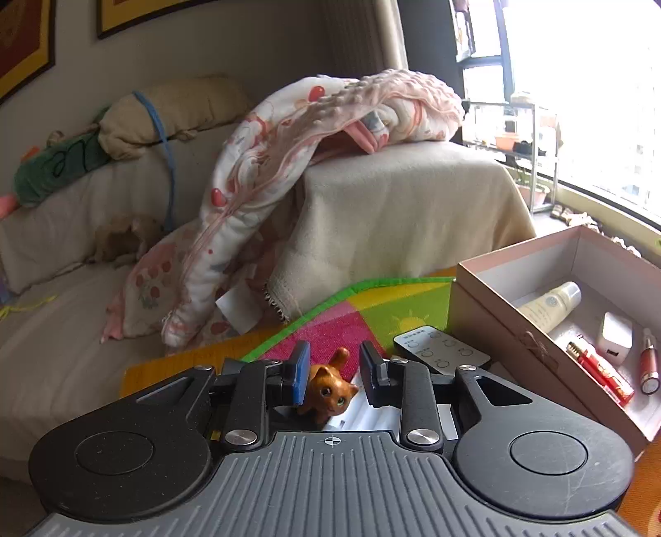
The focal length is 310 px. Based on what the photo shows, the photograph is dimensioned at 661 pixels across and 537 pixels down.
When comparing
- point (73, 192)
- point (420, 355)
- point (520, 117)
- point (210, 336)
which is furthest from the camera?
point (520, 117)

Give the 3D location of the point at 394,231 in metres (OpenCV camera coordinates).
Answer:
(0.068, -0.044, 0.327)

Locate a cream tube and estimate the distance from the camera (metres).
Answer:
[550, 306], 0.228 metres

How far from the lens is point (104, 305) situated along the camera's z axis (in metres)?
0.50

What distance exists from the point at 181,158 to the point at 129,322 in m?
0.53

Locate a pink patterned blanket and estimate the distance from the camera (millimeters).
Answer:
[314, 124], 296 millimeters

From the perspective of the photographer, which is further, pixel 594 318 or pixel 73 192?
pixel 73 192

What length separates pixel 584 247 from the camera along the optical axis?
0.870ft

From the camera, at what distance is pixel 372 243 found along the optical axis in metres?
0.33

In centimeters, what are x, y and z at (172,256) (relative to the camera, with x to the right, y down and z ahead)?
(-29.3, -2.9, 51.8)

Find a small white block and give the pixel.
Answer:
[617,338]

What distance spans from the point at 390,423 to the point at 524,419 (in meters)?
0.13

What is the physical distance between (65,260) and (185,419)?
1.07 metres

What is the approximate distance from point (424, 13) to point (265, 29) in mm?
536

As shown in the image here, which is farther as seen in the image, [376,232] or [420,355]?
[376,232]

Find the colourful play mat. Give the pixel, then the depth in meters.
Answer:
(331,318), 0.297 meters

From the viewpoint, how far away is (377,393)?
9.6 centimetres

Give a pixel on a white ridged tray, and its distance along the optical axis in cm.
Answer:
(372,417), 18.3 cm

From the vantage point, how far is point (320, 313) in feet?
1.01

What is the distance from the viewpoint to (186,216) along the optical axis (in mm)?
817

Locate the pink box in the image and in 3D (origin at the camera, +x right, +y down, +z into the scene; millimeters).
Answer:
[488,314], at (112, 30, 199)

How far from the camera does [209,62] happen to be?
2.662 ft

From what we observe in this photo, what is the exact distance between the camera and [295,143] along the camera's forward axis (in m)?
0.30
